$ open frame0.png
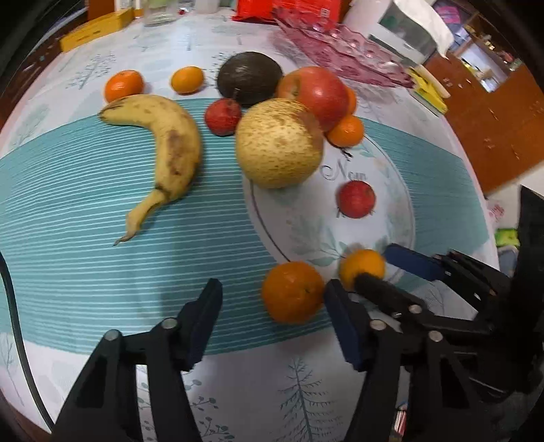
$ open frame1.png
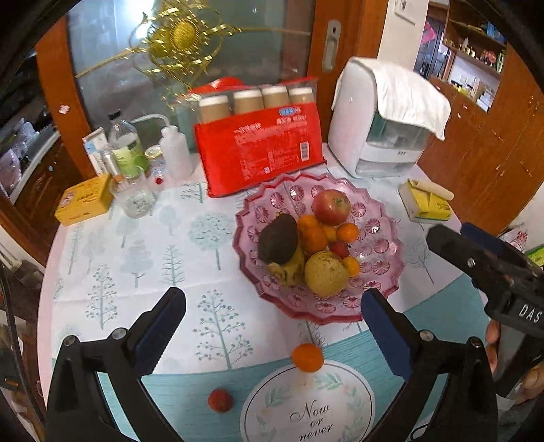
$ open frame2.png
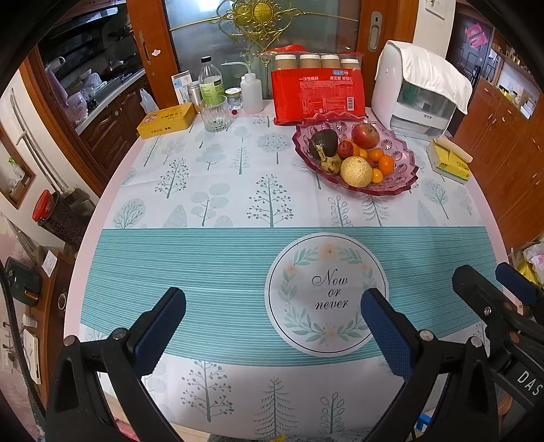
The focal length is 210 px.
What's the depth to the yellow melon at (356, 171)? 0.346 meters
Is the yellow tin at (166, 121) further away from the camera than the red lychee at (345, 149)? yes
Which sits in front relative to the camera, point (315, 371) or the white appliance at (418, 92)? point (315, 371)
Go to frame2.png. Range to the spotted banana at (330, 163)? 0.359 meters
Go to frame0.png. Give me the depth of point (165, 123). 0.125 meters
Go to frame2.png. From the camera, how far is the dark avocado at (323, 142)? 0.370 meters
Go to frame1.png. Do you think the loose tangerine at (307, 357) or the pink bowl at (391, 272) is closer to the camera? the loose tangerine
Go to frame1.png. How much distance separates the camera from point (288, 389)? 0.232 meters
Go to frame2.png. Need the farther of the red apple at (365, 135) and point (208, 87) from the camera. point (208, 87)
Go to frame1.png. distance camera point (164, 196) 0.422 meters
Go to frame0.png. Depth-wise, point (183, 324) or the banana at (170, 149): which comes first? point (183, 324)
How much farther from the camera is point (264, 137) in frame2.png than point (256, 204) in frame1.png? 0.150 meters
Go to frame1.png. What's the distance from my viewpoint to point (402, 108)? 0.300 meters
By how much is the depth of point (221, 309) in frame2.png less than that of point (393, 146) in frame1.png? 0.100 meters
